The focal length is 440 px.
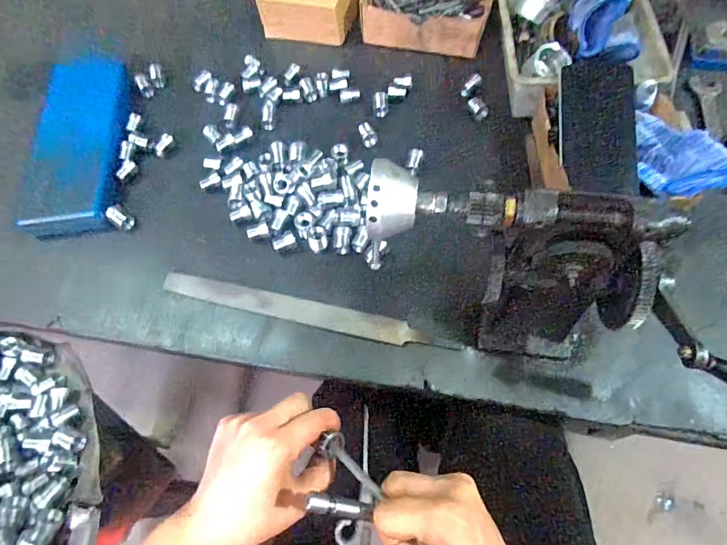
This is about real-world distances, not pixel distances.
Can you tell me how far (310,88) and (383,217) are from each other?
369mm

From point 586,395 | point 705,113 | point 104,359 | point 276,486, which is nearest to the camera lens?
point 276,486

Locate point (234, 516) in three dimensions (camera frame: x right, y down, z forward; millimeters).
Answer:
(-81, 154, 277)

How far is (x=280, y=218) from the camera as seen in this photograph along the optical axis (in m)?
0.47

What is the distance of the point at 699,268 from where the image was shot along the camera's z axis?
1.429 ft

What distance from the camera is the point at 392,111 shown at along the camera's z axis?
0.56 metres

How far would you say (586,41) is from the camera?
1.616 ft

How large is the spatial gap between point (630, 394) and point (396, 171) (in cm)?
29.8

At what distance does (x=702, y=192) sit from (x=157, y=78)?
0.65 m

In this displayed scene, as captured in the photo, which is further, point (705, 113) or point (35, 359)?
point (705, 113)

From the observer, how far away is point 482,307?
0.42 metres

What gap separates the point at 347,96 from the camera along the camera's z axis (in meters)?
0.56

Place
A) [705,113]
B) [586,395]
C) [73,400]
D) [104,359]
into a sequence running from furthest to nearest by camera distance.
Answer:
[104,359]
[705,113]
[73,400]
[586,395]

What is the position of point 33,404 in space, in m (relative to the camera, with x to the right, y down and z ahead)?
(-0.335, 0.134, 0.447)

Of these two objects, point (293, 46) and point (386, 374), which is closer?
point (386, 374)

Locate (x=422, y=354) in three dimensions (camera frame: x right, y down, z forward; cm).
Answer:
(5.5, 7.7, 40.9)

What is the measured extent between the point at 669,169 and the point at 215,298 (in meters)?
0.48

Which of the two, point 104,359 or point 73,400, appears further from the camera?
point 104,359

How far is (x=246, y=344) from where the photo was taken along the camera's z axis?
1.402 feet

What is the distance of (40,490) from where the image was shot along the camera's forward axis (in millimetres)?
398

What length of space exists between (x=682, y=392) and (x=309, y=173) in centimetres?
40.9

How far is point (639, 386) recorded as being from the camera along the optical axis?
39.2 centimetres

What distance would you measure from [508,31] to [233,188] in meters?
0.37
